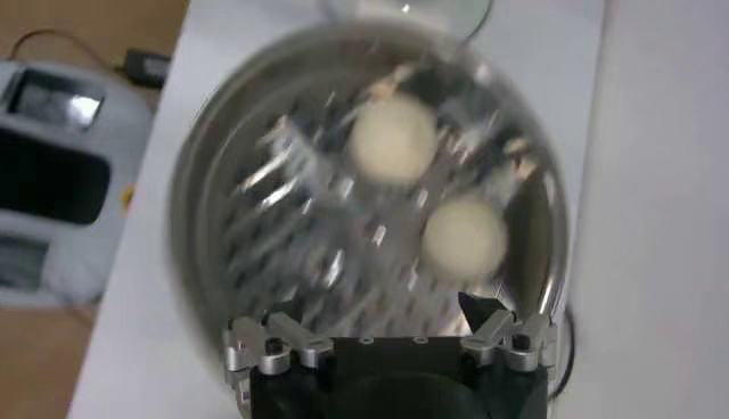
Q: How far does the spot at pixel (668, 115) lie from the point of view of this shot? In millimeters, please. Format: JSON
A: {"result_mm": 475}
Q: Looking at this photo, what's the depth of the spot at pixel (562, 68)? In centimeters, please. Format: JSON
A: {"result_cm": 57.5}
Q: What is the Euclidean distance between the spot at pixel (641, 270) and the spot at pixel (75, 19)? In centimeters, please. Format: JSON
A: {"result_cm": 150.3}
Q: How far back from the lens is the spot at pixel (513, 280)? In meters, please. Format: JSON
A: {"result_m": 0.323}
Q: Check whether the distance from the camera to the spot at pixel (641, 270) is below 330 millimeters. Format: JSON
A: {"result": false}
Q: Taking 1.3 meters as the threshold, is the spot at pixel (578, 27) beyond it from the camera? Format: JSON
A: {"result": false}
